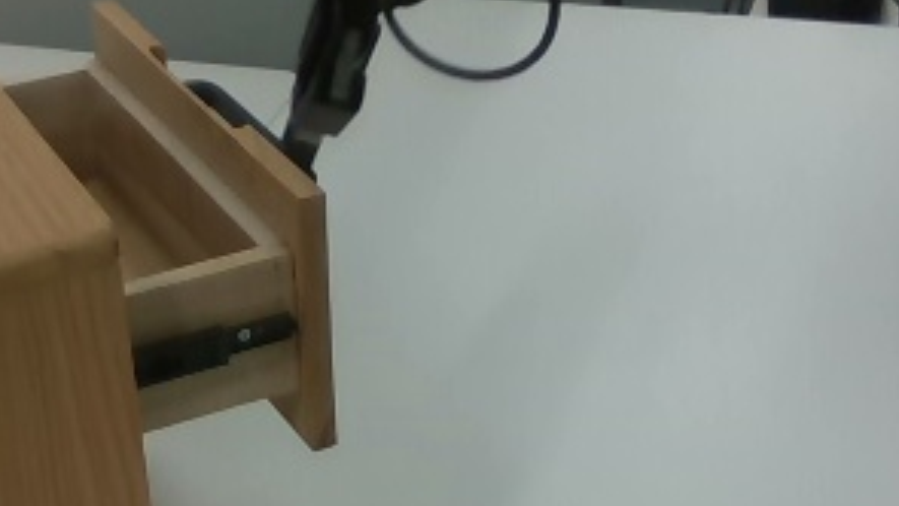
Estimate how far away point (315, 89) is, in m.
0.967
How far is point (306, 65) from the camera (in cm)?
100.4
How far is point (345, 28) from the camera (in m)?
0.963
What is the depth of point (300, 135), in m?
1.041
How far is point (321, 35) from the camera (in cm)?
98.7
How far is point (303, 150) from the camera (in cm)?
105.1
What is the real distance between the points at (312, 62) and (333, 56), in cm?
2.6
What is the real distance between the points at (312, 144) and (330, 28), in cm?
8.7
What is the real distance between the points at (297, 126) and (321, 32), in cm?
7.0
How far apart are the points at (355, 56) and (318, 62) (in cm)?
4.9
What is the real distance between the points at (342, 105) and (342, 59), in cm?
2.4
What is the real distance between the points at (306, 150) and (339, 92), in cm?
9.0
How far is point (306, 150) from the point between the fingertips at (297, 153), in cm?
1.7
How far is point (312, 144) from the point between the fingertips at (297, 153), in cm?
2.4
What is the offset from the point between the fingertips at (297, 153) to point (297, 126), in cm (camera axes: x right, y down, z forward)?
0.0, -1.1, -2.4
